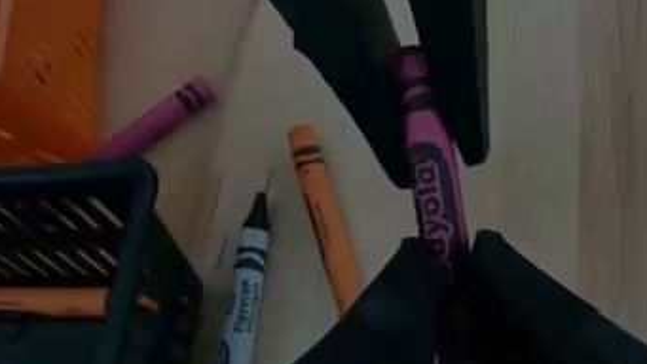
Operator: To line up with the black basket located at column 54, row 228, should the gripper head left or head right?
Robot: left
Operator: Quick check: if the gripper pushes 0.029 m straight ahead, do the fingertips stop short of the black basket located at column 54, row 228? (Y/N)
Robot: Y
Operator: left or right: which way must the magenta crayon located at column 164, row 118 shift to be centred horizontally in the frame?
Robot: right
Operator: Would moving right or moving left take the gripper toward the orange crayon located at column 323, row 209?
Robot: left
